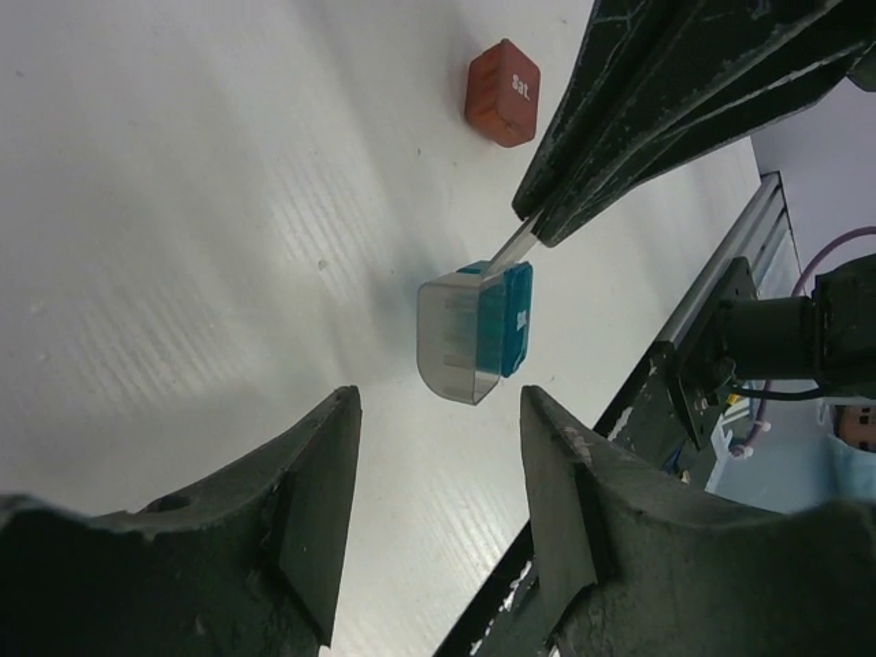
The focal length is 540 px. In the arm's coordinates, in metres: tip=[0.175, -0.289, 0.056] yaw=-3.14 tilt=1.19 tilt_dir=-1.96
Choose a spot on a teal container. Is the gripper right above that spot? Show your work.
Teal container: at (501, 318)
Going straight down, the gripper lands at: (340, 399)
Error right in the picture ≈ 0.026 m
Error up in the picture ≈ 0.024 m
Picture right, in the arm's axes = (cos(yaw), sin(yaw)) = (cos(-3.14), sin(-3.14)) = (-1.000, -0.002)
Picture up, in the arm's axes = (-sin(yaw), cos(yaw)) = (0.002, -1.000)
Move = error right × picture right + error up × picture up = 0.026 × (-1.000, -0.002) + 0.024 × (0.002, -1.000) = (-0.026, -0.024) m
Target = tip + move = (0.175, -0.289) + (-0.026, -0.024) = (0.149, -0.313) m
Distance to move = √((-0.026)² + (-0.024)²) = 0.035 m
Lined up (within 0.02 m)? 0.035 ≥ 0.02, so no
